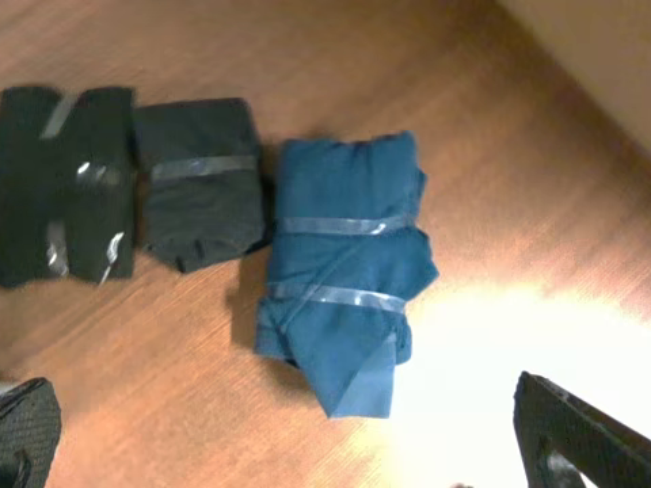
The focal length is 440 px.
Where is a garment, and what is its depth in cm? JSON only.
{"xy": [351, 255], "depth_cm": 35.7}
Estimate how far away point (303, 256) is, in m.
0.362
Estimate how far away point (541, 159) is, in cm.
44.6
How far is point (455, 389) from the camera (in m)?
0.399
